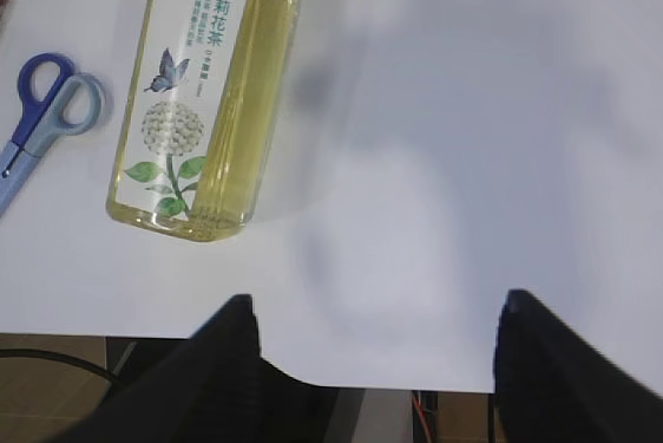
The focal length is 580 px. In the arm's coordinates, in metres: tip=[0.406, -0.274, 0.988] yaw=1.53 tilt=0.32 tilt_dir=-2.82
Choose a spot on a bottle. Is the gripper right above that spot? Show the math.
Bottle: pixel (207, 79)
Spot straight below the gripper: (409, 187)
Gap right in the picture ≈ -0.090 m
Gap up in the picture ≈ 0.054 m
Picture right, in the arm's axes = (cos(yaw), sin(yaw)) = (cos(1.53), sin(1.53)) = (0.041, 0.999)
Picture up, in the arm's axes = (-sin(yaw), cos(yaw)) = (-0.999, 0.041)
Move = gap right · picture right + gap up · picture up = -0.090 · (0.041, 0.999) + 0.054 · (-0.999, 0.041) = (-0.058, -0.088) m
Target = tip + move = (0.406, -0.274) + (-0.058, -0.088) = (0.348, -0.362) m
Length of the move = √((-0.058)² + (-0.088)²) = 0.105 m
Lined up (within 0.02 m)? 0.105 ≥ 0.02, so no
